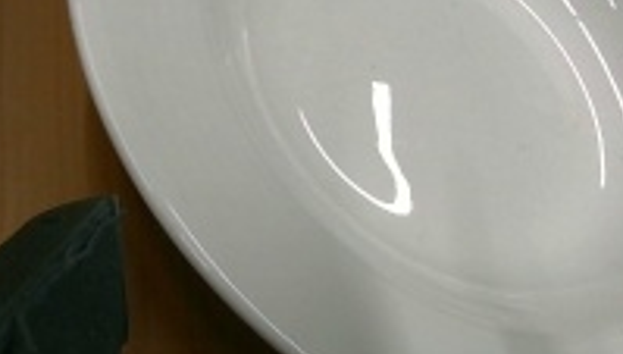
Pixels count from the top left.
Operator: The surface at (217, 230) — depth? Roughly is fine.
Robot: 12 cm.
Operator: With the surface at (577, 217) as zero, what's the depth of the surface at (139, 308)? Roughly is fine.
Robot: -5 cm.
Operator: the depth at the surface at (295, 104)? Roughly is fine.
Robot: 17 cm.
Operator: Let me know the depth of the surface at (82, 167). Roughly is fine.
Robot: 15 cm.
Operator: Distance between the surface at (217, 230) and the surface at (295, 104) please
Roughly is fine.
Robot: 6 cm.
